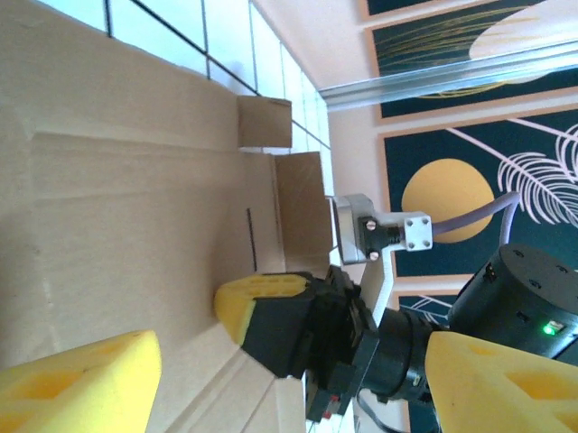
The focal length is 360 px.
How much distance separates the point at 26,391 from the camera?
0.067 meters

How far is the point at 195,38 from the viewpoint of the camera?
0.258 metres

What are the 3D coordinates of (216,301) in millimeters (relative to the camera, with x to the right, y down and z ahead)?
(-50, 58, 249)

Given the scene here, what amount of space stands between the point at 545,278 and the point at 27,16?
279 millimetres

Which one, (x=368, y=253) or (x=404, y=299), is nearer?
(x=368, y=253)

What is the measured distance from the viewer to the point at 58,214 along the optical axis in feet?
0.470

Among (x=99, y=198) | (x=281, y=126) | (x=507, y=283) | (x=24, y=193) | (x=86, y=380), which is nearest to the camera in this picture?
(x=86, y=380)

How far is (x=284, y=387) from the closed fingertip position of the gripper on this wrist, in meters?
0.306

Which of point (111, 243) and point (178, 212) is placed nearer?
point (111, 243)

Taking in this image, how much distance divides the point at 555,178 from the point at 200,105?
73.0cm

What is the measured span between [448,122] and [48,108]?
2.482ft

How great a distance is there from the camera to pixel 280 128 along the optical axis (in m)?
0.318

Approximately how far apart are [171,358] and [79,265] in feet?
0.270

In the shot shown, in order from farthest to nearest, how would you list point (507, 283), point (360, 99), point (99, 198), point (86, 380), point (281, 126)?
1. point (360, 99)
2. point (281, 126)
3. point (507, 283)
4. point (99, 198)
5. point (86, 380)

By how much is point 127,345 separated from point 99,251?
0.095 m

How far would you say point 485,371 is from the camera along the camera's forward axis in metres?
0.069

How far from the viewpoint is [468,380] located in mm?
74

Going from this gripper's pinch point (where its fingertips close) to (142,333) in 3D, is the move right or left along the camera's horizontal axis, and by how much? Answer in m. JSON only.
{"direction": "left", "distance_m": 0.037}

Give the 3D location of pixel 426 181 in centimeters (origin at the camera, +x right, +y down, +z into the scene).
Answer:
(29.7, -7.9, 76.0)

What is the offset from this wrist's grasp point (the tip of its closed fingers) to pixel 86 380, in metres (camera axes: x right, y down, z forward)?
(-0.039, -0.004, -0.027)

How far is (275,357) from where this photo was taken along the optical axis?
9.08 inches

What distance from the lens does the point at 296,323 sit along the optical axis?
227 millimetres

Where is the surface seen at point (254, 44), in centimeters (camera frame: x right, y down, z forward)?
(-3.5, -18.2, 37.2)

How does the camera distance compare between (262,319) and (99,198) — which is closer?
(99,198)

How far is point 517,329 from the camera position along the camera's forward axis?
0.192 m

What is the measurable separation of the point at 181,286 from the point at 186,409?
73 mm

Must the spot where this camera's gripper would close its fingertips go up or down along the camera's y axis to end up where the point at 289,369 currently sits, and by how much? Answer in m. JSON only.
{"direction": "down", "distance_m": 0.065}
